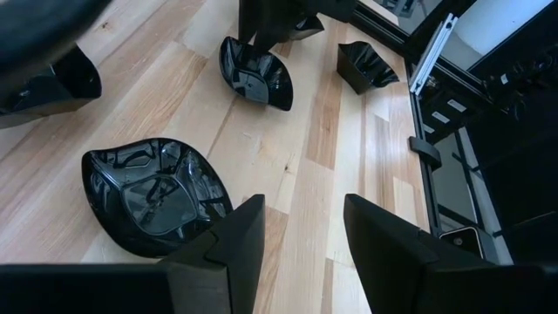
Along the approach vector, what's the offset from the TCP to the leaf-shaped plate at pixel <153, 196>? about 76 mm
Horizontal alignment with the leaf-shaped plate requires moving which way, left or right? left
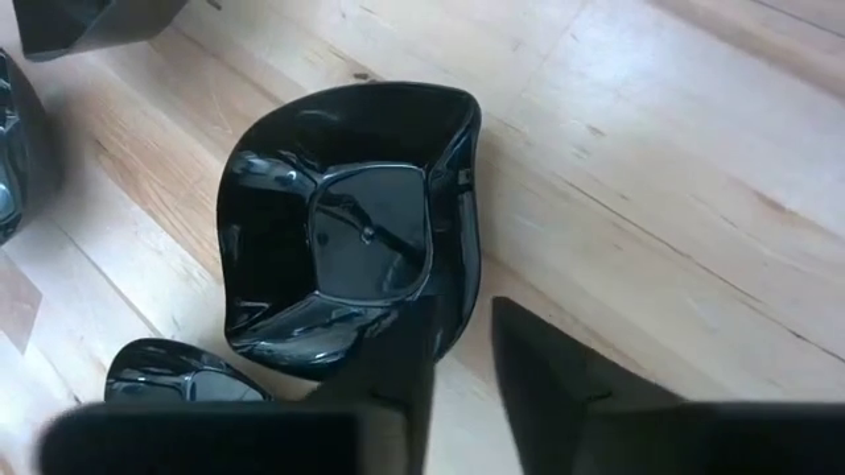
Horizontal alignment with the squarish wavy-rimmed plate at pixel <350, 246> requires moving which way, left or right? left
